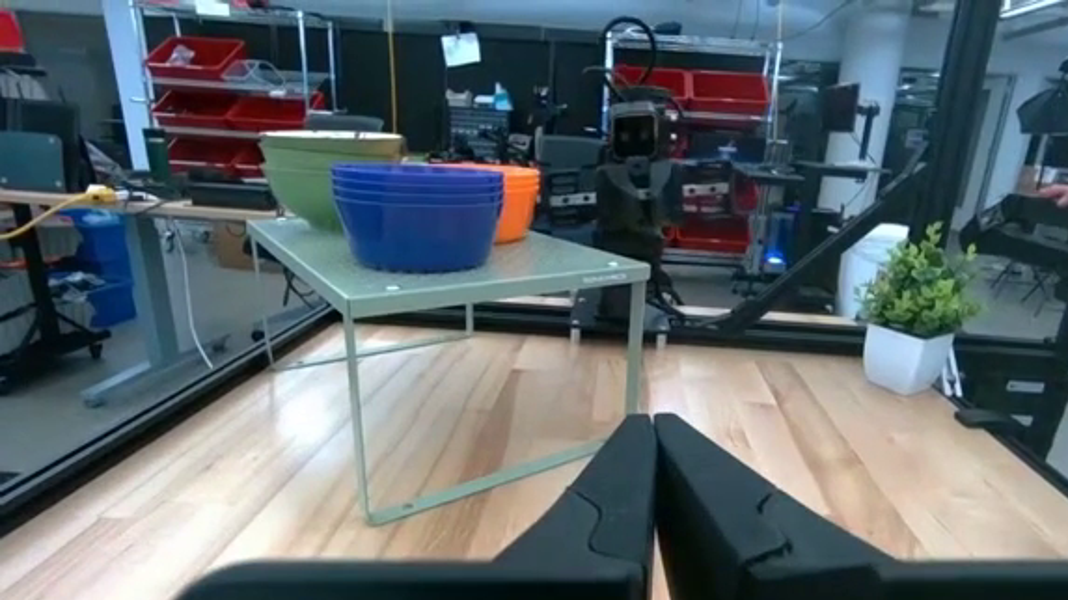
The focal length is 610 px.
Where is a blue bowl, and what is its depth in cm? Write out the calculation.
Location: (407, 239)
Opposite edges: (346, 233), (493, 239)
Apparent size = √((493 - 346)² + (239 - 233)²) = 147 px
Physical size ≈ 9.6 cm
Distance from the camera = focal length × physical size / apparent size = 610 × 9.6 / 147 = 39.8 cm
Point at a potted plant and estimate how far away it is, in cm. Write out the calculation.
Location: (917, 306)
Opposite edges: (870, 380), (946, 256)
Apparent size = √((946 - 870)² + (380 - 256)²) = 145 px
Physical size ≈ 15.1 cm
Distance from the camera = focal length × physical size / apparent size = 610 × 15.1 / 145 = 63.5 cm
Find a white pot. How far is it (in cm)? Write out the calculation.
Location: (904, 360)
Opposite edges: (863, 356), (944, 366)
Apparent size = √((944 - 863)² + (366 - 356)²) = 82 px
Physical size ≈ 8.4 cm
Distance from the camera = focal length × physical size / apparent size = 610 × 8.4 / 82 = 62.5 cm
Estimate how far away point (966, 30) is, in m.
0.66
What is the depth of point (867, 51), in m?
3.73
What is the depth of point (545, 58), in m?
4.38
